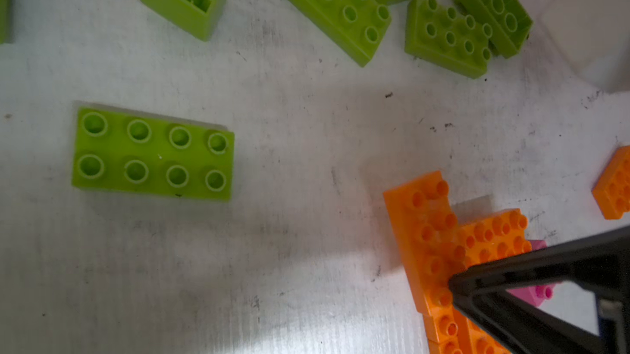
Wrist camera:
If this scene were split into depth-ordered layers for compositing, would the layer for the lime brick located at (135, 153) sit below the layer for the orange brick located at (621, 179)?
No.
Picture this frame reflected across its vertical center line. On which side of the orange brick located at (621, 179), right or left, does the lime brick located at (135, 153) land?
Right.
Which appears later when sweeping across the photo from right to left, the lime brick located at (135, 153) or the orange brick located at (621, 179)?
The lime brick.
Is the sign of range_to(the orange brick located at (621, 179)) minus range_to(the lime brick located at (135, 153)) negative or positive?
Positive.
